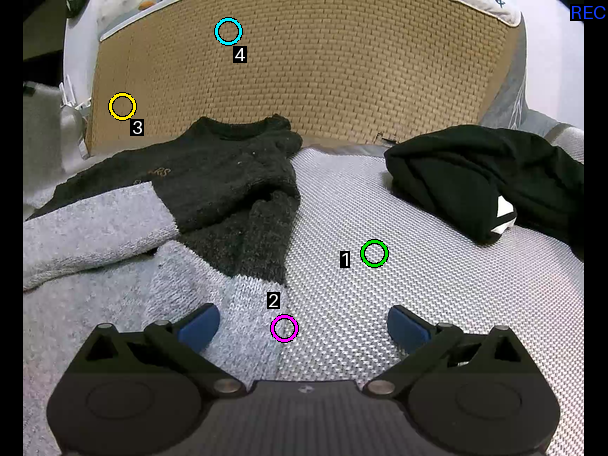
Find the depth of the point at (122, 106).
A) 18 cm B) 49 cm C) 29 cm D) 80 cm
B

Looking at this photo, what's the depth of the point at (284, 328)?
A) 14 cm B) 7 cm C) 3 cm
A

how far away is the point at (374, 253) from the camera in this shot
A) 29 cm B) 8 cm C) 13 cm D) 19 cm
D

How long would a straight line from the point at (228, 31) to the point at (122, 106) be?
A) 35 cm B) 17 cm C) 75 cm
A

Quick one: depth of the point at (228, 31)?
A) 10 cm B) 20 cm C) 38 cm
C

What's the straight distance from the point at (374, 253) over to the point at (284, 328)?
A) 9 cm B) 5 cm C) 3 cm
A

